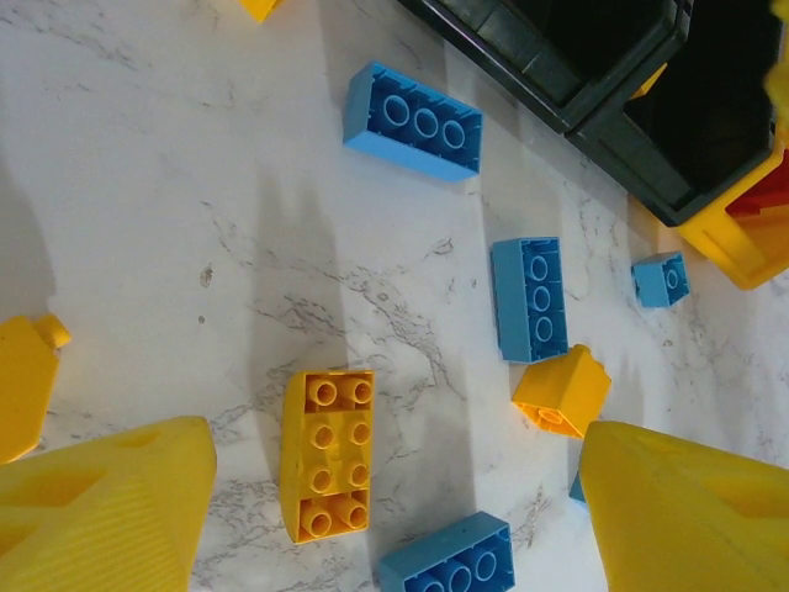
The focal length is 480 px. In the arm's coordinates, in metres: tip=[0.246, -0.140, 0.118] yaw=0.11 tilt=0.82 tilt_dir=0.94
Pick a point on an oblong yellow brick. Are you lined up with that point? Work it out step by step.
Oblong yellow brick: pixel (327, 454)
Going straight down, the gripper lands at: (231, 383)
Error right in the picture ≈ 0.031 m
Error up in the picture ≈ -0.027 m
Picture right, in the arm's axes = (cos(yaw), sin(yaw)) = (cos(0.11), sin(0.11)) = (0.994, 0.110)
Picture up, in the arm's axes = (-sin(yaw), cos(yaw)) = (-0.110, 0.994)
Move = error right × picture right + error up × picture up = 0.031 × (0.994, 0.110) + (-0.027) × (-0.110, 0.994) = (0.034, -0.023) m
Goal = tip + move = (0.246, -0.140) + (0.034, -0.023) = (0.280, -0.163) m
Length of the move = √(0.034² + (-0.023)²) = 0.041 m
Lined up (within 0.02 m)? 0.041 ≥ 0.02, so no
